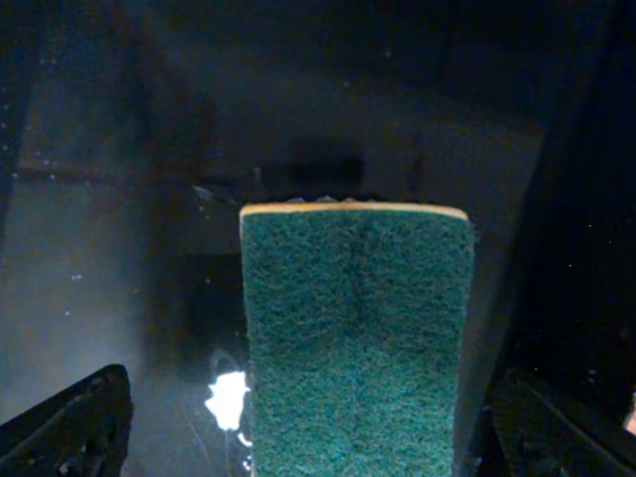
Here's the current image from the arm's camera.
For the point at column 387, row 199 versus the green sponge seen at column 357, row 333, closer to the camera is the green sponge seen at column 357, row 333.
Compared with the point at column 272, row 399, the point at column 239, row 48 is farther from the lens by 2.1cm.
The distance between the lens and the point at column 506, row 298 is 13.2cm.
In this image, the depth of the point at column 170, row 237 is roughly 12.6cm.
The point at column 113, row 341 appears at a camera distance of 12.9cm.
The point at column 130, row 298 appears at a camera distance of 12.8cm.
